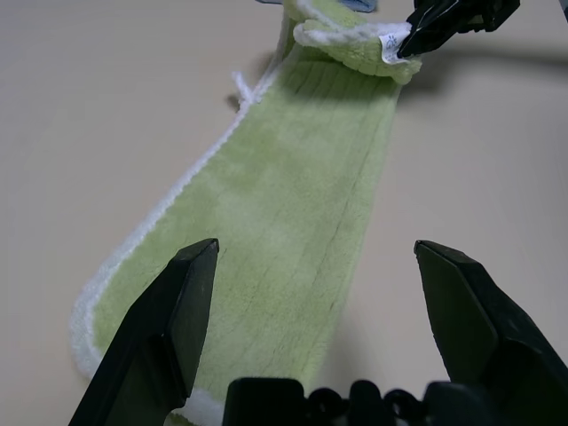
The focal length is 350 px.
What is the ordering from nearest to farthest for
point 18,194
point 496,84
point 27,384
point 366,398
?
point 366,398
point 27,384
point 18,194
point 496,84

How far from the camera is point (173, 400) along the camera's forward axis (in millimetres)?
84

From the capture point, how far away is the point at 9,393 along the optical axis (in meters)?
0.17

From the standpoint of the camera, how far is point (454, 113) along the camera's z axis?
32.8 cm

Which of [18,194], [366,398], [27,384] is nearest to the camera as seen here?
[366,398]

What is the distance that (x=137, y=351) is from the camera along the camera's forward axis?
0.230 feet

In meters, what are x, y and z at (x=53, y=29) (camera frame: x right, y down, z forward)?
(-0.277, -0.224, 0.415)

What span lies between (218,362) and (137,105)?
250 millimetres

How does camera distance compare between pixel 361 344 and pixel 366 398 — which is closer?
pixel 366 398

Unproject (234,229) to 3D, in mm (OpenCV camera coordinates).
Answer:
(-31, 8, 222)

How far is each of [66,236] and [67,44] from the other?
0.937 feet

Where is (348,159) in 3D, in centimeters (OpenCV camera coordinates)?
(4.9, -4.4, 27.0)

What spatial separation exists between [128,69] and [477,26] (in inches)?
13.05

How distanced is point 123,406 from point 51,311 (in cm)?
16.6

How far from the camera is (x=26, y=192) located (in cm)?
25.0

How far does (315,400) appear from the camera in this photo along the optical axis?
61mm

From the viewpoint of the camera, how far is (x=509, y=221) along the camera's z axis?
0.25 metres

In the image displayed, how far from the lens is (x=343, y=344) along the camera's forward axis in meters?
0.19

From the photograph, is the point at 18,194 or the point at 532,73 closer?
the point at 18,194

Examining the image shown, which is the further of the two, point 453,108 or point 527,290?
point 453,108

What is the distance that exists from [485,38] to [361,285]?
403mm

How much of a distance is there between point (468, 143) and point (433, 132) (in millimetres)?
30

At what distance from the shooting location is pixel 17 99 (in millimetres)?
322
